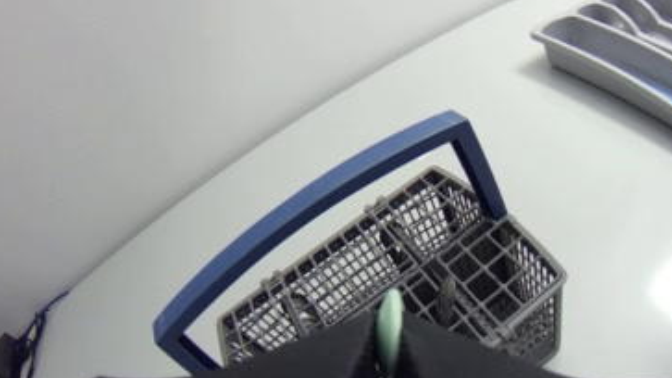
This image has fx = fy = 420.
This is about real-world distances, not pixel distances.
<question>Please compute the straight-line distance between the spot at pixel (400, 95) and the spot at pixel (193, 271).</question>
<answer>41.3 cm</answer>
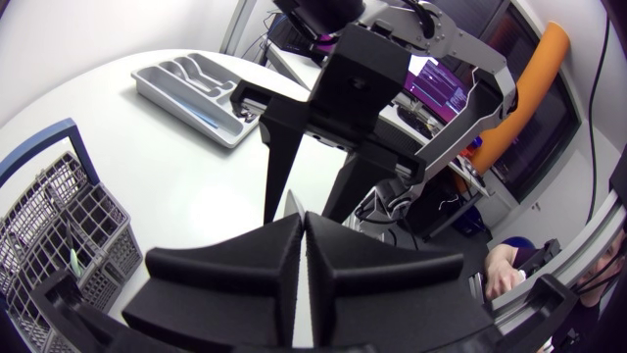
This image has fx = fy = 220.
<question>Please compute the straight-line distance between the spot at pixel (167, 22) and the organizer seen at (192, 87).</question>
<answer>50.3 cm</answer>
